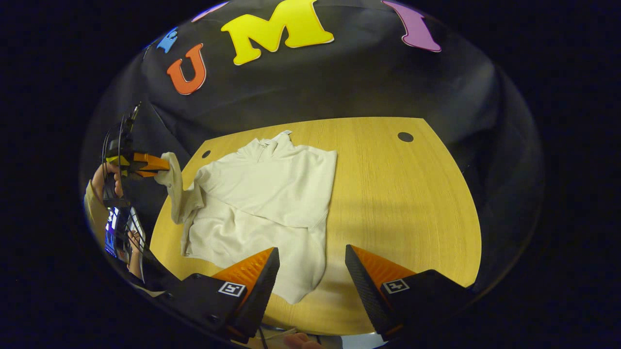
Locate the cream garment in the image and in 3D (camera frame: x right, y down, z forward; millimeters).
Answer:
(262, 198), at (-126, 60, 379)

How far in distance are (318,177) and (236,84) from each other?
530mm

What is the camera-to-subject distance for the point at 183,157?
29.44 inches

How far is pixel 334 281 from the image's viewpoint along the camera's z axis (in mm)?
229

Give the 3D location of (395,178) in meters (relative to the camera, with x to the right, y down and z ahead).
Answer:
(0.209, 0.001, 0.349)

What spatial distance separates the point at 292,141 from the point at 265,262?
1.582 feet

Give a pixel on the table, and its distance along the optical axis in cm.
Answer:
[402, 194], 31.6 cm

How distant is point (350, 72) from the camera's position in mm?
387

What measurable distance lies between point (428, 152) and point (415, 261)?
0.354m

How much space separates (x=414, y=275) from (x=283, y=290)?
26.2 cm

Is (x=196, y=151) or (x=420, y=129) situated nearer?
(x=420, y=129)

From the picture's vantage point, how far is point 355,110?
0.533 meters

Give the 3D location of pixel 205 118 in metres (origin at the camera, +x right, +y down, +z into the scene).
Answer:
(-0.548, -0.352, 0.611)

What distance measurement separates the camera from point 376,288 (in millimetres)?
67

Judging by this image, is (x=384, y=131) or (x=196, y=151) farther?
(x=196, y=151)

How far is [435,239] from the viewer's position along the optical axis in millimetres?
223

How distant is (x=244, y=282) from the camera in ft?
0.246

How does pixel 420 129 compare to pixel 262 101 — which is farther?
pixel 262 101

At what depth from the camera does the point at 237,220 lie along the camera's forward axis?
35.1 cm
